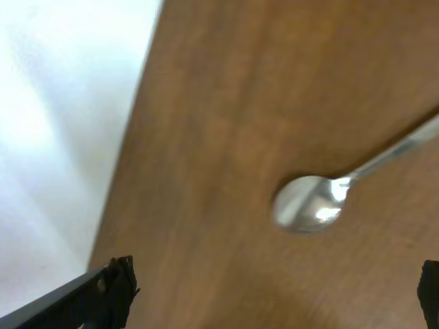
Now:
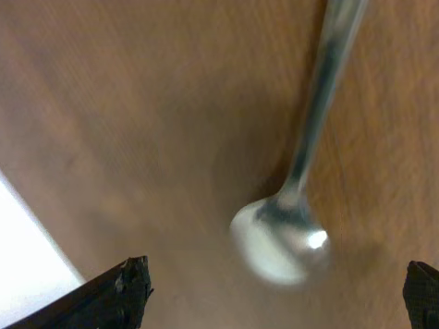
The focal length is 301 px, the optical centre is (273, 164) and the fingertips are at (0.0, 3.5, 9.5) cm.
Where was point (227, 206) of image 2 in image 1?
[294, 172]
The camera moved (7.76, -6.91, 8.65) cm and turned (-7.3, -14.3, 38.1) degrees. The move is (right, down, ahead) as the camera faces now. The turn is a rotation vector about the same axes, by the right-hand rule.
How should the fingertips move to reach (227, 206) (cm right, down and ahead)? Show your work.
In image 1: (294, 172)
Lens distortion: small
Corrected for the turn = (294, 172) rotated by (7.3, 14.3, -38.1) degrees = (355, 95)
Disparity in x = 355 - 227 = 128 px
Pixels from centre = 355 - 273 = 82 px
Depth = (focal length · move right - pixels from centre · move ahead) / disparity = (301 · 7.76 - 82 · 8.65) / 128 = (2335.76 - 709.3) / 128 = 1626.46 / 128 = 12.7 cm
Right of the camera = (x - centre x) · depth / focal length = (227 - 273) · 12.7 / 301 = -1.9 cm
Down from the camera = (y - centre y) · depth / focal length = (206 - 164) · 12.7 / 301 = 1.8 cm
From the fingertips = (right, down, depth) - fingertips = (-1.9, 1.8, 12.7) - (0.0, 3.5, 9.5) = (-1.9, -1.7, 3.2) cm
Would closing now pinch that exact spot? no
